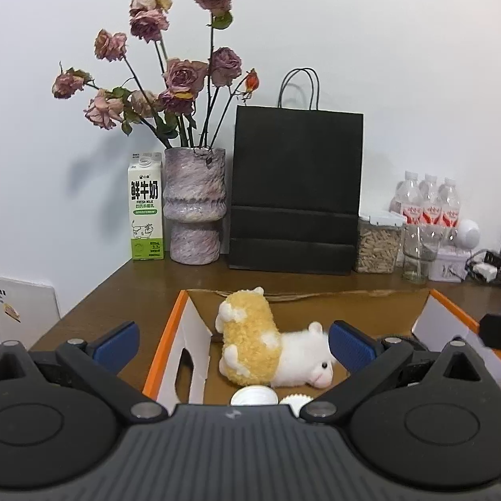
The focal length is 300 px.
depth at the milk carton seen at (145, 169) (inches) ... 23.4
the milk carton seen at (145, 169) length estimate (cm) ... 23.5
